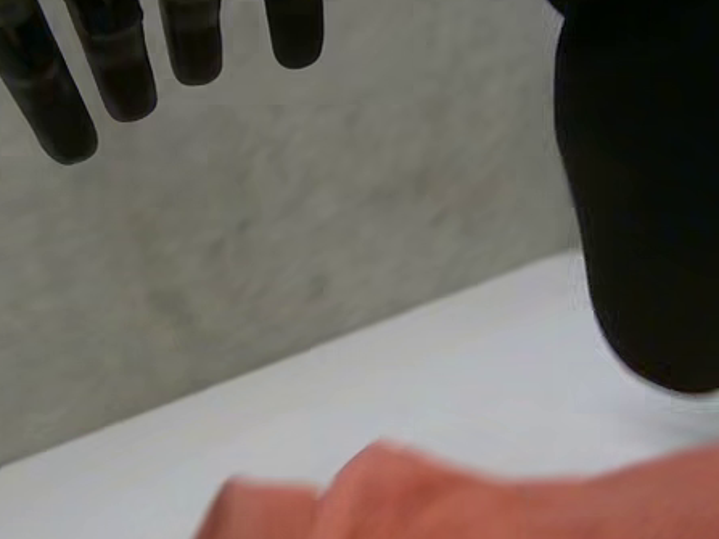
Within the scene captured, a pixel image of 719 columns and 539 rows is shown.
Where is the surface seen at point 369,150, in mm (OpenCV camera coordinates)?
(11, -150, 808)

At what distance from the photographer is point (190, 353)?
27.14 inches

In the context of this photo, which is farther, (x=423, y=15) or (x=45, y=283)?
(x=423, y=15)

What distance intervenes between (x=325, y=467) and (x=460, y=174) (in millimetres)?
550

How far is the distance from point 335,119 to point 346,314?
0.792ft

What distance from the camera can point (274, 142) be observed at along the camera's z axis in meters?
0.736

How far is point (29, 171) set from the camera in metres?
0.595

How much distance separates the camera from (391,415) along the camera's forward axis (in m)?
0.512

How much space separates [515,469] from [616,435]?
7.2 centimetres

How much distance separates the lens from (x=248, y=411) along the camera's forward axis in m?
0.593

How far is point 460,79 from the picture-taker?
2.910 ft

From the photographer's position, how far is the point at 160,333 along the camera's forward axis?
67.0 cm

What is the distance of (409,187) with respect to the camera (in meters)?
0.846

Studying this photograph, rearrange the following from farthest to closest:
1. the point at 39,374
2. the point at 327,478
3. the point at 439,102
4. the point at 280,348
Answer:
1. the point at 439,102
2. the point at 280,348
3. the point at 39,374
4. the point at 327,478

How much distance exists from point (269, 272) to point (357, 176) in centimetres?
17.1

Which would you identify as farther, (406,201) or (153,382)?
(406,201)

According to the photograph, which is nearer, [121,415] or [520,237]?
[121,415]

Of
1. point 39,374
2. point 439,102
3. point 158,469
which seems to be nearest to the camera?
point 158,469

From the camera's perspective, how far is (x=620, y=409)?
17.52 inches

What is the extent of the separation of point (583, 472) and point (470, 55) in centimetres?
66.3

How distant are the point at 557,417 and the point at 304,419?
209mm

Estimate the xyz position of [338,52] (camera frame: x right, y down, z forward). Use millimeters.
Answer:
(-27, -265, 780)

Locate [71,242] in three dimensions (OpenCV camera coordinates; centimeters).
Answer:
(-29.1, -2.8, 61.8)
